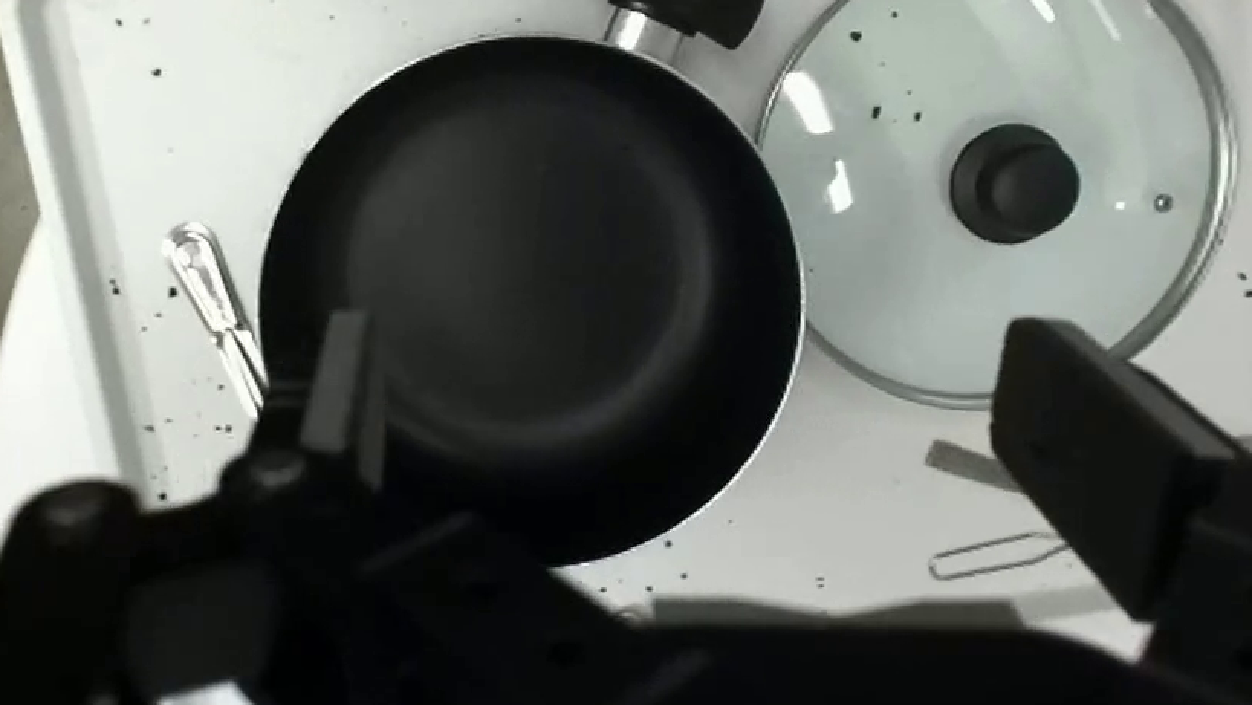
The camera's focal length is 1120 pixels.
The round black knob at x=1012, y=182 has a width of 6.0cm.
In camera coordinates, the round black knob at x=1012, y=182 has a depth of 57.1cm.
